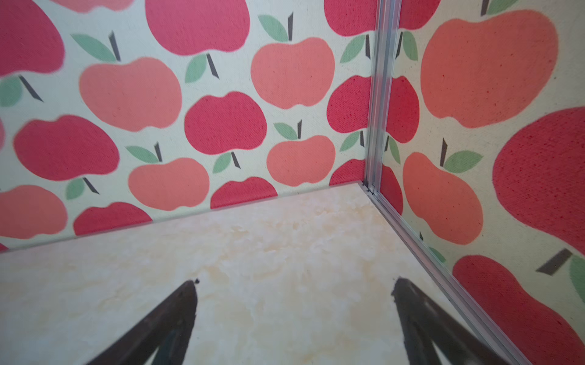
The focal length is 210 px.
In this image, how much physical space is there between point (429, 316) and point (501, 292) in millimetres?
344

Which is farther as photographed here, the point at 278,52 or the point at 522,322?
the point at 278,52

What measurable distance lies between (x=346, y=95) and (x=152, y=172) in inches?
19.92

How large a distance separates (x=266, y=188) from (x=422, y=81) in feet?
1.37

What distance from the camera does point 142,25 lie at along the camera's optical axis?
1.256 ft

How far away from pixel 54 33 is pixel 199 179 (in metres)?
0.35

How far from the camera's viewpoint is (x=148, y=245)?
0.45m

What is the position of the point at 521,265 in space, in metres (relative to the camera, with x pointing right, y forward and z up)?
(0.287, 0.259, -0.109)

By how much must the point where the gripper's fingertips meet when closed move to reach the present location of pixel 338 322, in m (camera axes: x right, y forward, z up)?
(0.061, 0.191, -0.145)

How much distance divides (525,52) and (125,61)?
0.62 metres

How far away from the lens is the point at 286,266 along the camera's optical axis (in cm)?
36.7

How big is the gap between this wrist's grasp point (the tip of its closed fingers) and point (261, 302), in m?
0.27

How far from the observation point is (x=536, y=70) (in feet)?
0.72

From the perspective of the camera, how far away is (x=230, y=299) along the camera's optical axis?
327mm

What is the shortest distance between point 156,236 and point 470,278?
0.62m

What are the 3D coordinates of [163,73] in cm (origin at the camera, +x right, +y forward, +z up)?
(-27.2, 42.1, 19.5)

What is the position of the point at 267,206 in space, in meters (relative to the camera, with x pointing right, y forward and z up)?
(-0.071, 0.517, -0.076)

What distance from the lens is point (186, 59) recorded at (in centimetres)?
41.8

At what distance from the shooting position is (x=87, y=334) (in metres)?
0.30

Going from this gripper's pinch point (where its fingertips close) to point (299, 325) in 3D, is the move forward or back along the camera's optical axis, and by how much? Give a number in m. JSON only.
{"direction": "forward", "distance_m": 0.193}

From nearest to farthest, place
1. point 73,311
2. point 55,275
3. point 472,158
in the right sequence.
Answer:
point 472,158 → point 73,311 → point 55,275

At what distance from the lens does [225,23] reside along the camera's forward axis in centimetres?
40.3

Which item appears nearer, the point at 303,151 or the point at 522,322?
the point at 522,322

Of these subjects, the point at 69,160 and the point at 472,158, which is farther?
the point at 69,160

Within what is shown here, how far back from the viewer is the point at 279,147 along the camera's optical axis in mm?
528

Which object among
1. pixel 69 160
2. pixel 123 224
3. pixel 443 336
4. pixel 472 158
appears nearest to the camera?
pixel 443 336

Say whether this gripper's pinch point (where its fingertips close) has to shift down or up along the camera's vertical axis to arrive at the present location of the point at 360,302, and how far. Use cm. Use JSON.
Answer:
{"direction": "down", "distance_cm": 12.9}
